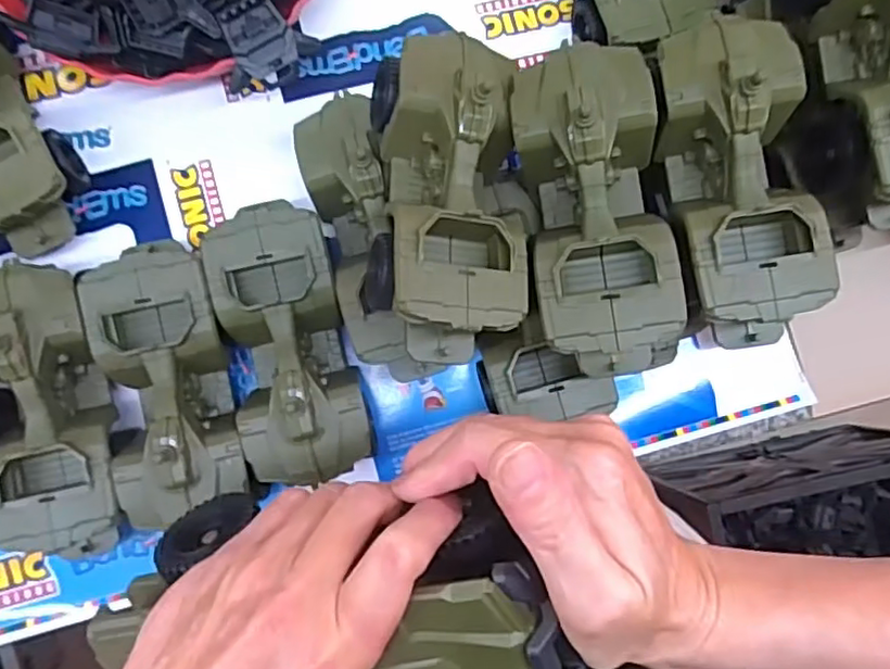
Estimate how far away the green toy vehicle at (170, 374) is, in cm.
44.8
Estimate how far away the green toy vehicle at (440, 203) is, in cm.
39.9
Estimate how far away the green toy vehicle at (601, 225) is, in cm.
39.4
